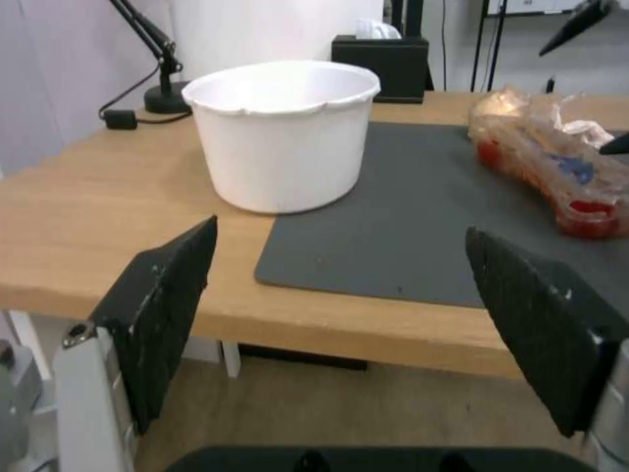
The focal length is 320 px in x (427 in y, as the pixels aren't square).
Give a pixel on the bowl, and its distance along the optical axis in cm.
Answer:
(283, 128), 30.3 cm

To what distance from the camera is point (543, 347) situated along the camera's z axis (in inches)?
3.33

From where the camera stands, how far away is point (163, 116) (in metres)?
0.669

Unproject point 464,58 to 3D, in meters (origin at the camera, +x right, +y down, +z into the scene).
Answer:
(1.288, -1.141, 2.743)

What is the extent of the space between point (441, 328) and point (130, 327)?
0.218m

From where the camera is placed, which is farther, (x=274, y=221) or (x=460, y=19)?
(x=460, y=19)

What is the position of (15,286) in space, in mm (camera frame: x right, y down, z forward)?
(-269, 34, 286)

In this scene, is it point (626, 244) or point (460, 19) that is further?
point (460, 19)

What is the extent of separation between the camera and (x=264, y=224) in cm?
34.7

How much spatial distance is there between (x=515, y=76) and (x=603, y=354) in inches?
128.93

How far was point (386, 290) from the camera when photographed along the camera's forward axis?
267 millimetres

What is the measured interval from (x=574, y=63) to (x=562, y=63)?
93 mm

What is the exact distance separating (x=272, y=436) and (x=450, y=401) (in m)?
0.616

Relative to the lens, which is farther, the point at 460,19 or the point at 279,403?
the point at 460,19

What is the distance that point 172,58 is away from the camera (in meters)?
0.693

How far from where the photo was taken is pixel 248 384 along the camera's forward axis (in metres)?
1.194

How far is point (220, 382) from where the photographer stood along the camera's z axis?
47.37 inches

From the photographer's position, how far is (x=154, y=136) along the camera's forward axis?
56.5cm
